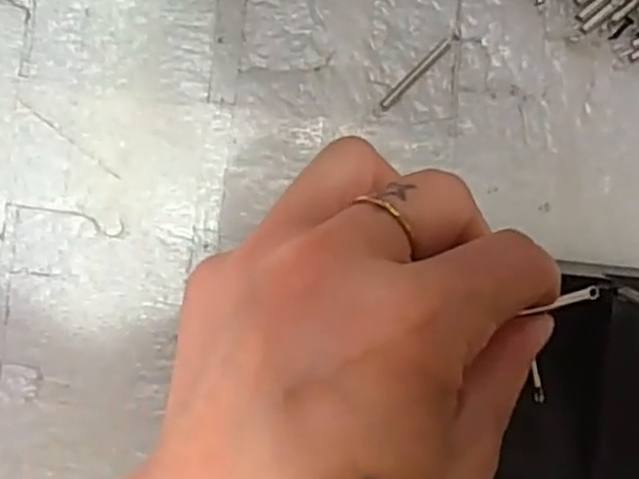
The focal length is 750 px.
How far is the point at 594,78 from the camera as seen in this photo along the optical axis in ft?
0.80

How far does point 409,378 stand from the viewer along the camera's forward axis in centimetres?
14.4

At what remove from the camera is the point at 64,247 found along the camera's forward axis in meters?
0.24

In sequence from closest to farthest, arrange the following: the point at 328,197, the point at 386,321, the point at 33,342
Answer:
the point at 386,321
the point at 328,197
the point at 33,342

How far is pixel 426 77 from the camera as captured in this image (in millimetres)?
243

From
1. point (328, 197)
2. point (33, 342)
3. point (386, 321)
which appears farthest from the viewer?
point (33, 342)

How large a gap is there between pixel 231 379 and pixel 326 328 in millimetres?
25

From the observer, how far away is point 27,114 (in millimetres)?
237

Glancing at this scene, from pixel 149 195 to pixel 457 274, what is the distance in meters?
0.12

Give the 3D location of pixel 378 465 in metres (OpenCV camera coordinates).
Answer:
(0.012, 0.044, 0.148)

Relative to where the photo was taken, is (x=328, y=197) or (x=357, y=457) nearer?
(x=357, y=457)

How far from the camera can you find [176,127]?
239mm

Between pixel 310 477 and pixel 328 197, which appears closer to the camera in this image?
pixel 310 477

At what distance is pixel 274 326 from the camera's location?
6.04 inches

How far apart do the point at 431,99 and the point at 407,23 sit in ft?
0.09

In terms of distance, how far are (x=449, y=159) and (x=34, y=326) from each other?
0.14m

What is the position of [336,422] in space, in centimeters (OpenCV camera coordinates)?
(0.3, 3.5, 14.6)

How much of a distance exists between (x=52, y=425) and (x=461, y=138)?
0.522ft

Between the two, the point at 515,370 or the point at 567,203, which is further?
the point at 567,203

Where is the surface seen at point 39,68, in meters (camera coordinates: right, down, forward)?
(-0.090, -0.055, 0.238)

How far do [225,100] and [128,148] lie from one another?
0.115 feet

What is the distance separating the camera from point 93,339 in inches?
9.31

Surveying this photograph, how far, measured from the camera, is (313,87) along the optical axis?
0.792 feet
